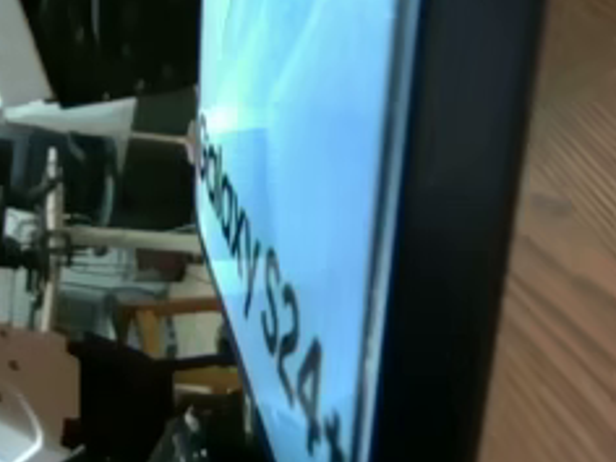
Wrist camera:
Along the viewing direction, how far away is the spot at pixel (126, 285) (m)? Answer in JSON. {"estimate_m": 3.095}
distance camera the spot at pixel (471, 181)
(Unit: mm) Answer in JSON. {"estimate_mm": 43}
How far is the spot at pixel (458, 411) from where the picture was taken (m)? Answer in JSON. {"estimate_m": 0.048}
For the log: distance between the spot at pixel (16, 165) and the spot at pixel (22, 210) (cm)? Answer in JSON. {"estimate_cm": 17.1}
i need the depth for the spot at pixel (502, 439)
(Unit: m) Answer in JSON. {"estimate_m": 0.342}
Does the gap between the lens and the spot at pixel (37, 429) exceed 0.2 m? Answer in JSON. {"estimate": true}
